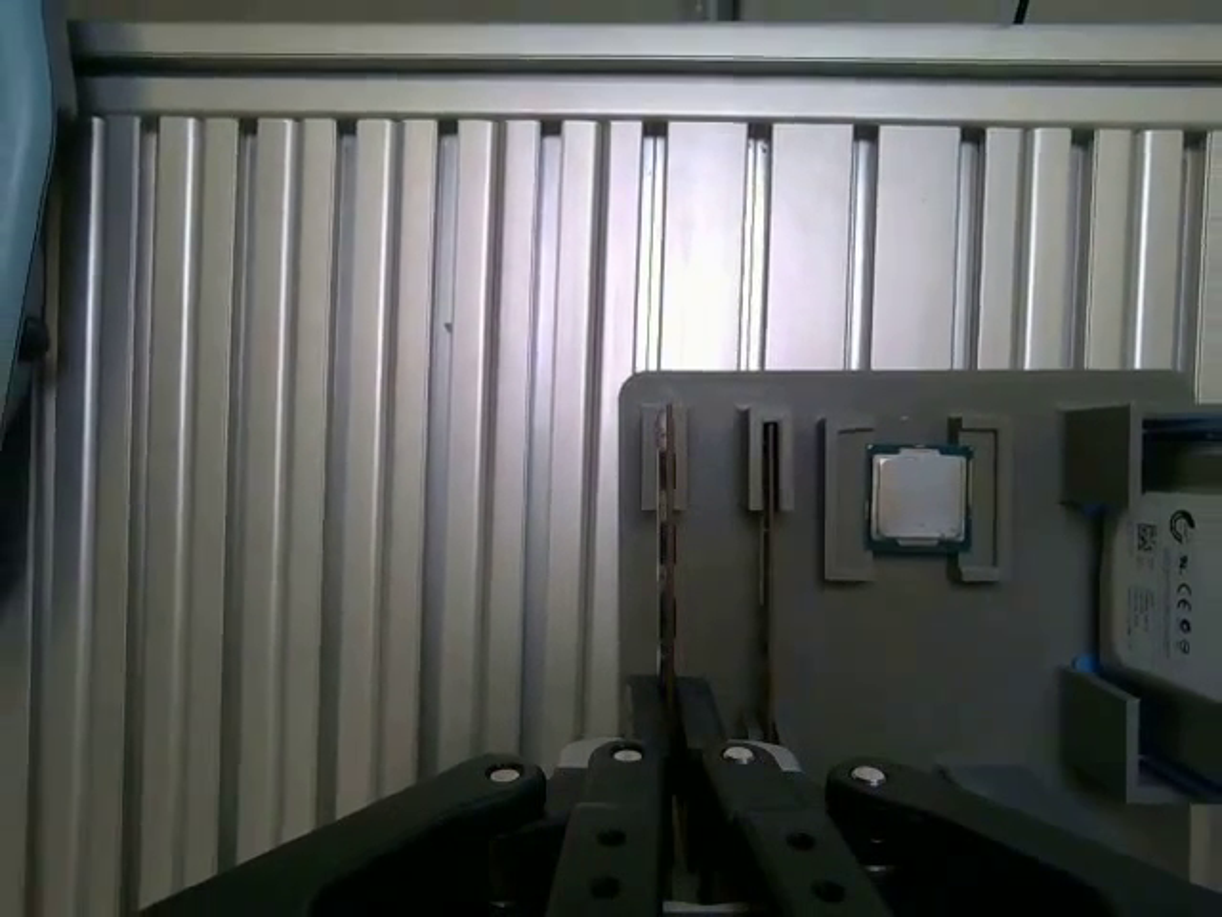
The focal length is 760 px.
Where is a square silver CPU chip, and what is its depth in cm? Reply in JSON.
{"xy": [919, 482], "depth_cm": 26.0}
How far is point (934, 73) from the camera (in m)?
0.280
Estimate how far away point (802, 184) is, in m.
0.278
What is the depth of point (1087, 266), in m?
0.274
